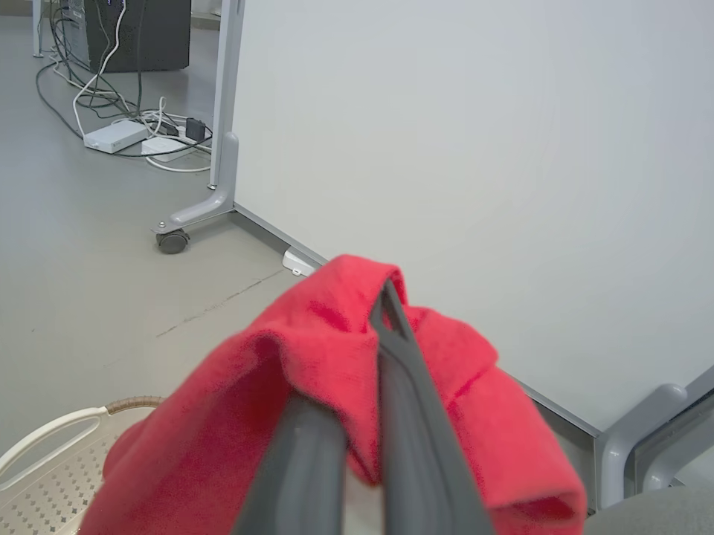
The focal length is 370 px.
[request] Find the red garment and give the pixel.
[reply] (310, 349)
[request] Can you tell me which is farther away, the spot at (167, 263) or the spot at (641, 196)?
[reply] The spot at (167, 263).
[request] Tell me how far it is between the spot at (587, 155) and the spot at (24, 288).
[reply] Around 95.3 centimeters.
